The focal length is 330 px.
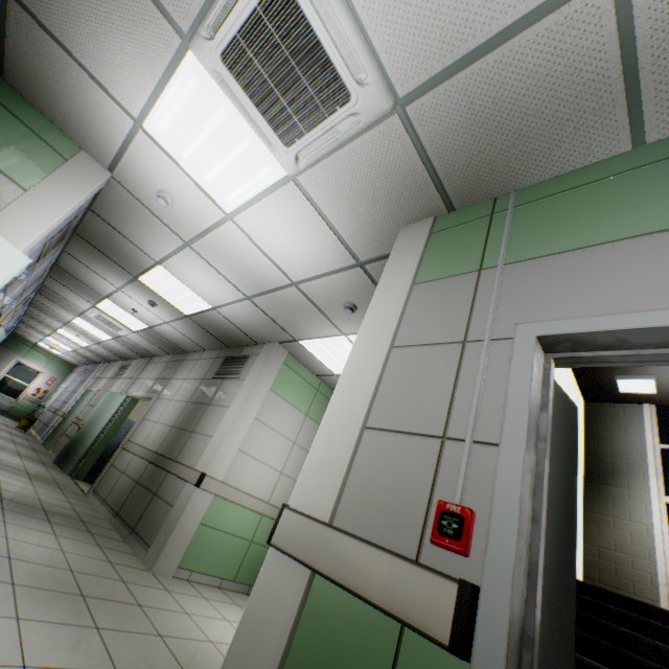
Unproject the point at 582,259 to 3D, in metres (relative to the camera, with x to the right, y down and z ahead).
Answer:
(1.13, -0.34, 1.53)

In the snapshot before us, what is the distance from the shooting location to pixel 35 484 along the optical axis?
18.0ft

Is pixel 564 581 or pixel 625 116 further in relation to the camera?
pixel 625 116

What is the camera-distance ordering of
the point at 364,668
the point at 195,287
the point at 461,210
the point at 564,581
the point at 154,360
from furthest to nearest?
1. the point at 154,360
2. the point at 195,287
3. the point at 461,210
4. the point at 564,581
5. the point at 364,668

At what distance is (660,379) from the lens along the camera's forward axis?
552 centimetres

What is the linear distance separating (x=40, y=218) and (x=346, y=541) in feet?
12.3

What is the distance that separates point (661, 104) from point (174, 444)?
641 cm

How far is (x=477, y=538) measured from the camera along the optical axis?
1.12 meters

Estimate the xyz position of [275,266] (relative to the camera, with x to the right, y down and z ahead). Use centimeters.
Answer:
(-66, -77, 376)

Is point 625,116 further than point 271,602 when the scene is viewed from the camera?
Yes

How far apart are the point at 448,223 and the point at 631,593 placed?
6329 millimetres

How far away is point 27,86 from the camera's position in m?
2.93

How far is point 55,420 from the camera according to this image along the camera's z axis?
1220cm

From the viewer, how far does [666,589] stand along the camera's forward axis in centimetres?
476

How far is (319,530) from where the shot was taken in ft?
4.74

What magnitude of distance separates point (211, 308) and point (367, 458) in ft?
14.6

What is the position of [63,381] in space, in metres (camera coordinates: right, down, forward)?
(-13.87, 2.38, 17.11)

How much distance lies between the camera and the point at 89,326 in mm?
9328

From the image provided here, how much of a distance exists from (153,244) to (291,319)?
203cm

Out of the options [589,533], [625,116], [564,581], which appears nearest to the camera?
[564,581]

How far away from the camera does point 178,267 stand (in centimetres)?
461

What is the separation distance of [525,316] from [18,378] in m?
21.7

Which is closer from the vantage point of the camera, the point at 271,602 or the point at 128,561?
the point at 271,602
